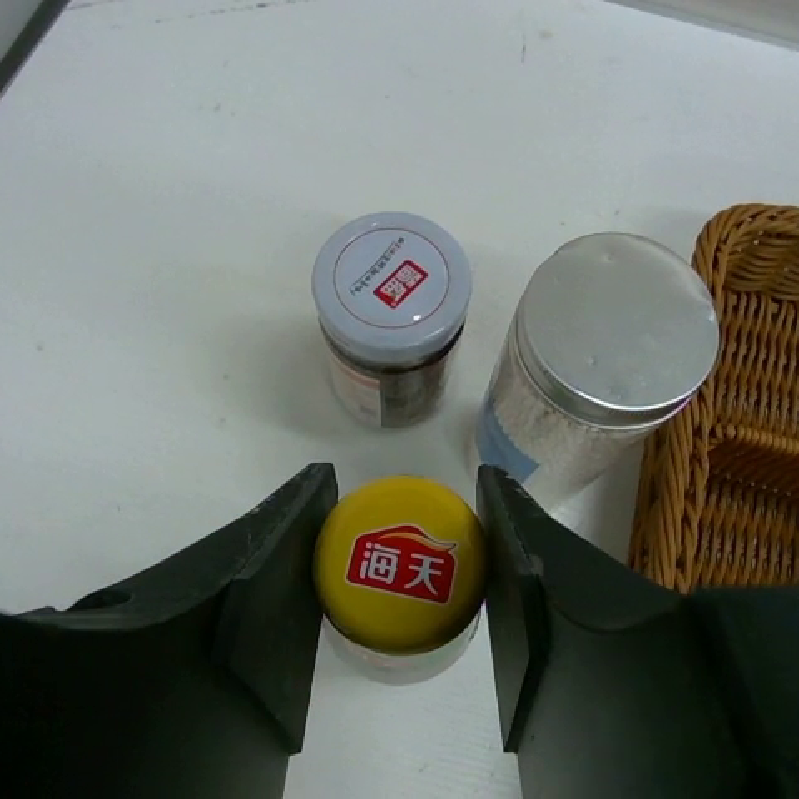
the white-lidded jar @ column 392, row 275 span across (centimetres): 5.3
